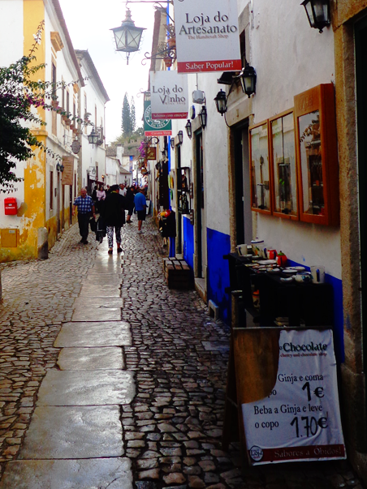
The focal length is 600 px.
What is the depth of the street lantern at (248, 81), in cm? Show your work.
Edge pixels: (246, 61), (254, 93)
Physical span ~ 30.7 cm
Span in the image = sqrt((254 - 246)**2 + (93 - 61)**2) = 33 px
Distance from the camera = focal length * physical span / span in the image = 600 * 30.7 / 33 = 558.2 cm
